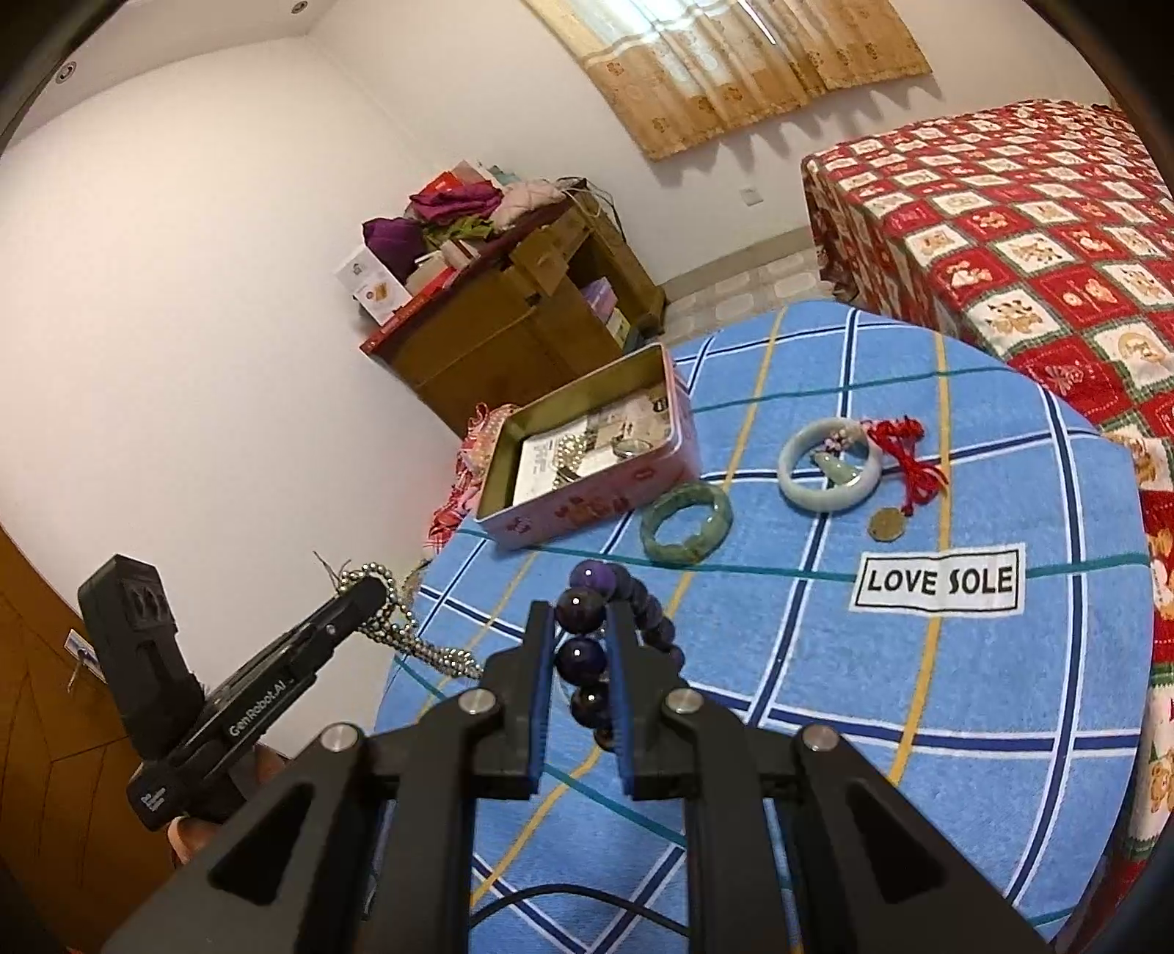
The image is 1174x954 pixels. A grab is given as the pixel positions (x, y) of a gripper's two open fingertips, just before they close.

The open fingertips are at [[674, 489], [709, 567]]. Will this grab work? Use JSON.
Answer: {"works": false, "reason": "blocked"}

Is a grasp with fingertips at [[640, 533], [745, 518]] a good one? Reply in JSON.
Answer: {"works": true}

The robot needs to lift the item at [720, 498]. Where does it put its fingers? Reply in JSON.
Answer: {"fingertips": [[636, 567], [735, 484]]}

